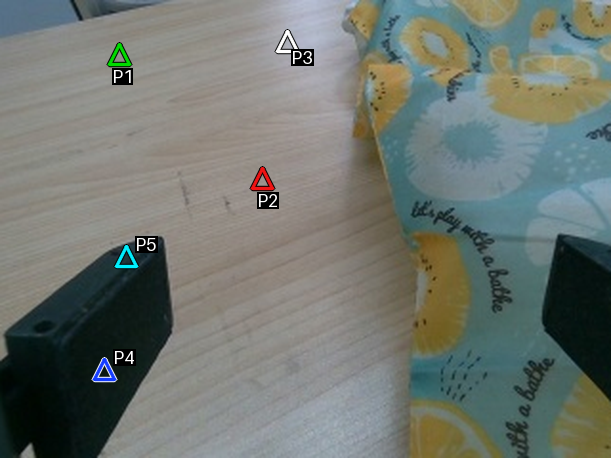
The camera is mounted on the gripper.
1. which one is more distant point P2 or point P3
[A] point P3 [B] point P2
A
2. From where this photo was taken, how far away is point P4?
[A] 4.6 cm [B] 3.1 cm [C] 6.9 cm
C
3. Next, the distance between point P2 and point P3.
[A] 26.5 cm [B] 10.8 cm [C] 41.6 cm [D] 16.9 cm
D
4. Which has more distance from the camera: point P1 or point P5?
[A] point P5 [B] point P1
B
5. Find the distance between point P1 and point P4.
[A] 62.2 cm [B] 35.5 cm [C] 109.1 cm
B
